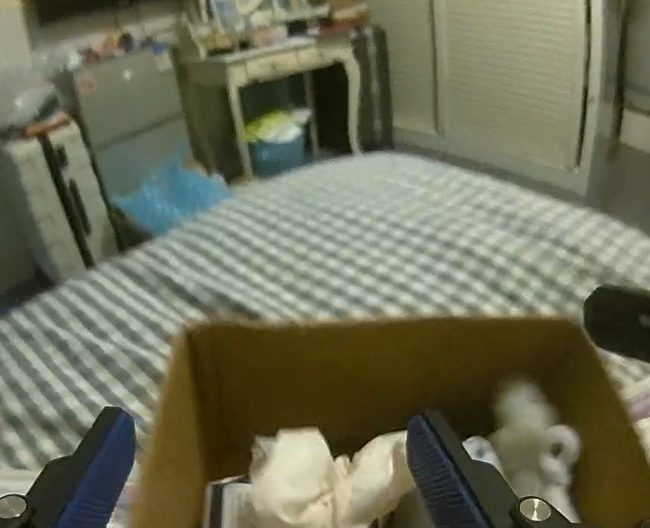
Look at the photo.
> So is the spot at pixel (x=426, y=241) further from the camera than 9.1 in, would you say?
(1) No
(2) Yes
(2)
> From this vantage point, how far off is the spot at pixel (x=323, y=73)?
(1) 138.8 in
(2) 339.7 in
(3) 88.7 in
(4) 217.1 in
(3)
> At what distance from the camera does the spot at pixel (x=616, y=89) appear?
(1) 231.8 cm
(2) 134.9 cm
(1)
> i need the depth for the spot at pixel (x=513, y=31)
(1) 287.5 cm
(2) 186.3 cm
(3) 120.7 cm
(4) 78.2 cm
(2)
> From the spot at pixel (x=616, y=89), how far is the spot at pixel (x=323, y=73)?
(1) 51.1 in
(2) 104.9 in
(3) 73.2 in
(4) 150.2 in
(3)
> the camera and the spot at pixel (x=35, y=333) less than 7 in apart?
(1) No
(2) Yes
(1)
